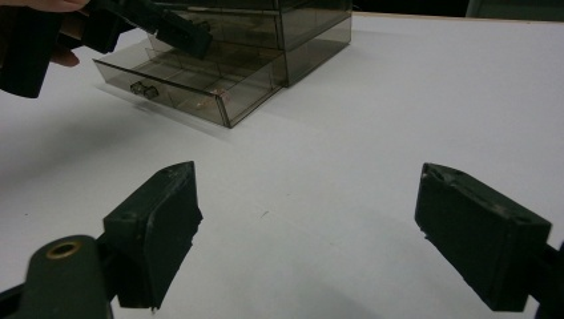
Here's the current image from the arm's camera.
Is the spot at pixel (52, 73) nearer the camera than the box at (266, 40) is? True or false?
False
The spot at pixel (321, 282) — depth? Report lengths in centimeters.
Roughly 13.2 centimeters from the viewpoint.
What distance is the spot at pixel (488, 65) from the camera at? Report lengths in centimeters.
It's 27.3 centimeters away.
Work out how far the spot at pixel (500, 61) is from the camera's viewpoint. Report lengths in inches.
About 10.9 inches.
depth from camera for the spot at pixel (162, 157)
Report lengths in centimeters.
It's 22.2 centimeters away.
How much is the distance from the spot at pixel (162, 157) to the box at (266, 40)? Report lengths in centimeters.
It comes to 14.2 centimeters.
